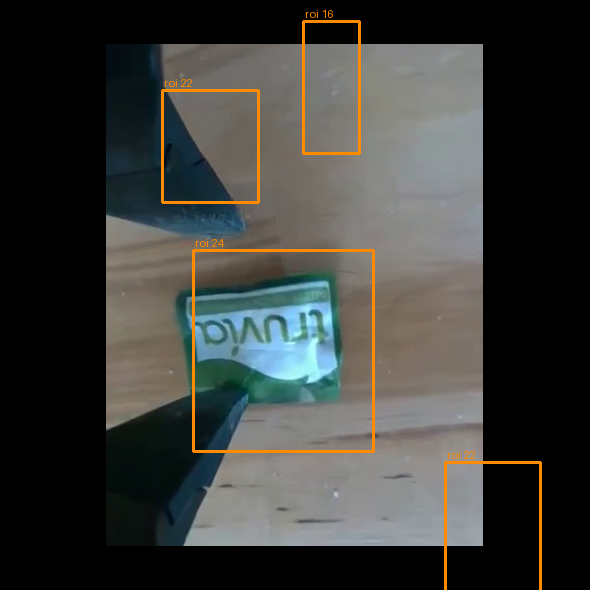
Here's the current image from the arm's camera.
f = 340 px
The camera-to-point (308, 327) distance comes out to 96mm.
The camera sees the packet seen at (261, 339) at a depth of 100mm.
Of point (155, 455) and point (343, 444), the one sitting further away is point (343, 444).
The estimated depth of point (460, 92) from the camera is 91mm.
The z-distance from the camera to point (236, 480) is 107mm.
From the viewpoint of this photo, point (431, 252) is 94mm away.
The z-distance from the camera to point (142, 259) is 110mm.
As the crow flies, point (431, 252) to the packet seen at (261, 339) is 54mm.
